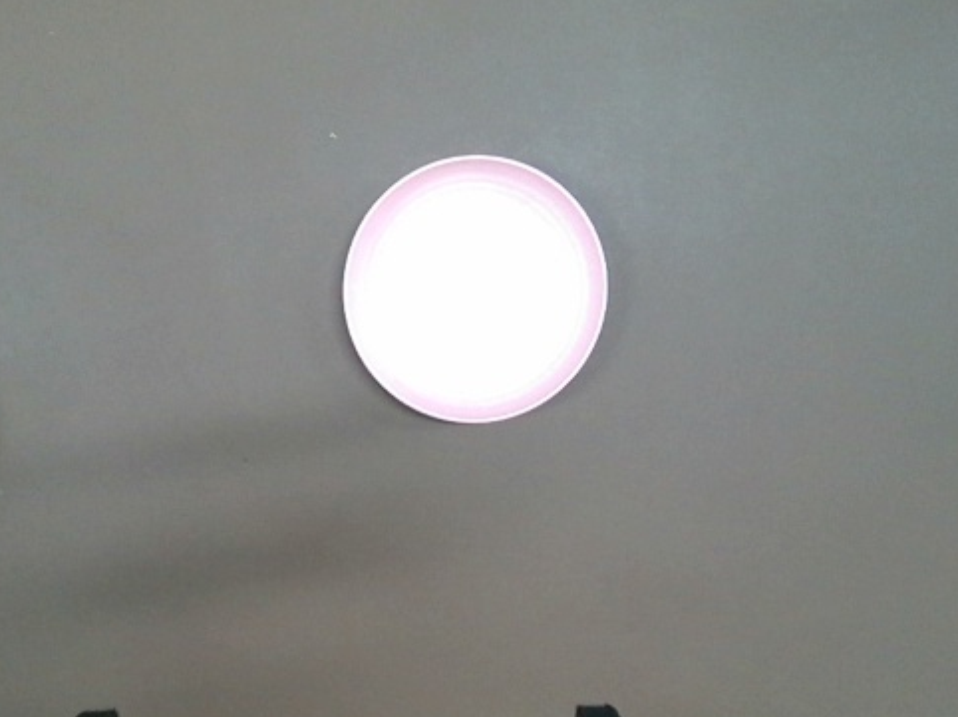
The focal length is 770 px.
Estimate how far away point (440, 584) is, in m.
0.64
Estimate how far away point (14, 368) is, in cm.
61.6
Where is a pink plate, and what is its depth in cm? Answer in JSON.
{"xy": [478, 267], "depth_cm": 58.3}
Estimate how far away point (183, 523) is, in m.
0.64
